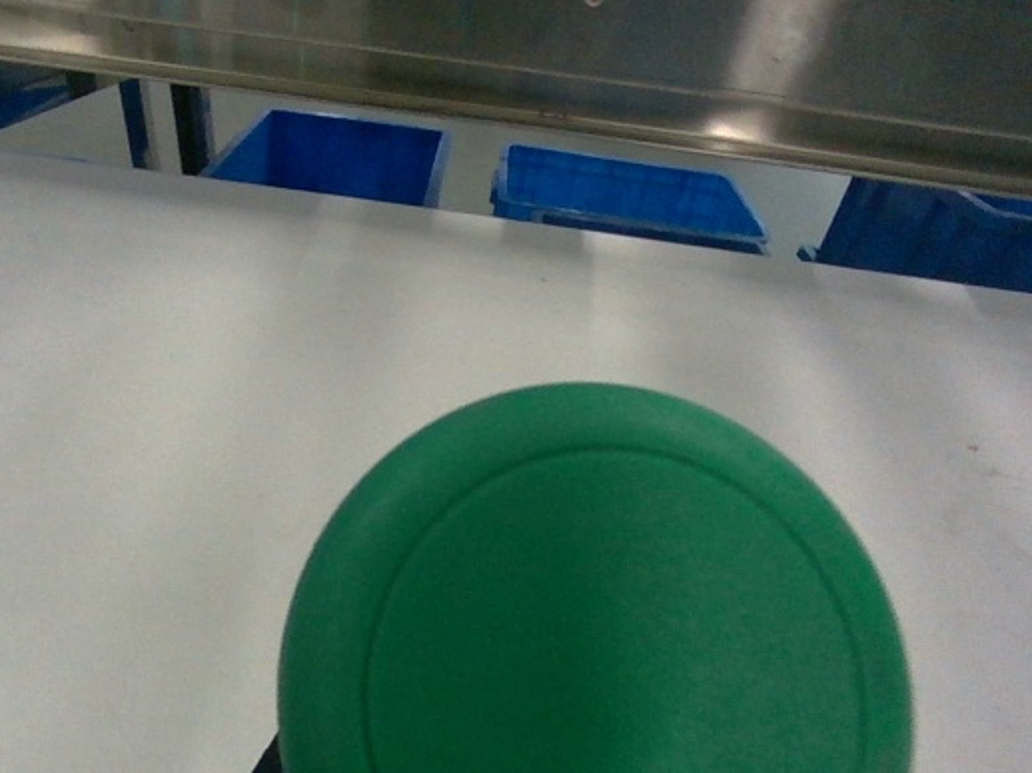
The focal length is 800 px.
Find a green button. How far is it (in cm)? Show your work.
Pixel: (597, 680)
Endpoints: (280, 666), (907, 666)
Size in the image = 907 - 280 = 627 px
Actual size ≈ 5.3 cm
Distance from the camera = focal length × actual size / size in the image = 800 × 5.3 / 627 = 6.8 cm
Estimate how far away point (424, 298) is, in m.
0.49
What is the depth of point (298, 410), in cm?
41.3
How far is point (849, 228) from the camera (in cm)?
103.1
